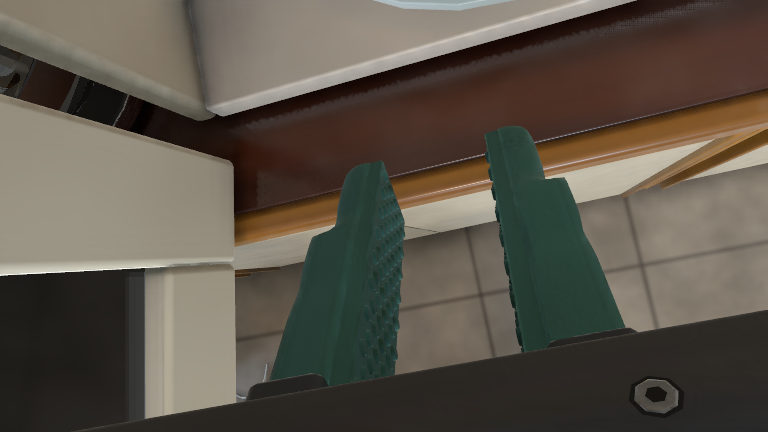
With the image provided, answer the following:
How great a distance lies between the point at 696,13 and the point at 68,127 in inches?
10.81

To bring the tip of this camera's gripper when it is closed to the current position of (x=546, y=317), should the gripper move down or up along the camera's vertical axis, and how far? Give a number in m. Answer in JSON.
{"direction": "down", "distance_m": 0.024}

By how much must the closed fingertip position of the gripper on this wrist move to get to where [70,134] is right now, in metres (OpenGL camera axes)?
(-0.122, 0.018, -0.049)

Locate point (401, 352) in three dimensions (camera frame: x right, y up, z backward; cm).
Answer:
(3.6, -28.1, -120.7)

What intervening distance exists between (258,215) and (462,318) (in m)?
0.91

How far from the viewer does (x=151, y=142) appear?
244 mm

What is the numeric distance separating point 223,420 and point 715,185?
119.6cm

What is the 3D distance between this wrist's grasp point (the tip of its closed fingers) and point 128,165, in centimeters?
13.9

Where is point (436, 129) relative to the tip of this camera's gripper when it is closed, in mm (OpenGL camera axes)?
(12, 35, -153)

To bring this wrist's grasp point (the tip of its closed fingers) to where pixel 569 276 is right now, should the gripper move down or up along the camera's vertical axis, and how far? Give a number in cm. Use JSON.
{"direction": "down", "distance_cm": 1.9}

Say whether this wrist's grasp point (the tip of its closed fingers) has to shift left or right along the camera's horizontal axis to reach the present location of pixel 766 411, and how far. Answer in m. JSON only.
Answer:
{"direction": "right", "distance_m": 0.018}

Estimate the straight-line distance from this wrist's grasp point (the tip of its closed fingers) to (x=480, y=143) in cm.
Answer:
15.3

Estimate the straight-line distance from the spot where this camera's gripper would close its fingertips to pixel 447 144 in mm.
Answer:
154

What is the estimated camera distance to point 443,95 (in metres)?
0.30

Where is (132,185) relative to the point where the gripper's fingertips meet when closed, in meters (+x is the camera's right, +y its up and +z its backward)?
(-0.114, 0.002, -0.079)

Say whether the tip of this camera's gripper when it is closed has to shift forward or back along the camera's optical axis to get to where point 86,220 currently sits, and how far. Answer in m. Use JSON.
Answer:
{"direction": "forward", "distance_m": 0.055}

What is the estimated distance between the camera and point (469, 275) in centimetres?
118.2

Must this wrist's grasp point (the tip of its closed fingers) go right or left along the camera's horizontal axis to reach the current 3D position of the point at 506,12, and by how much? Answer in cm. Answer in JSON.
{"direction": "right", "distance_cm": 4.1}

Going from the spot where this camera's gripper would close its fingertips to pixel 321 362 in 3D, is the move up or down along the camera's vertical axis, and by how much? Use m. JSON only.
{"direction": "down", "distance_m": 0.033}

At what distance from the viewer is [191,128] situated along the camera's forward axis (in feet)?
1.11
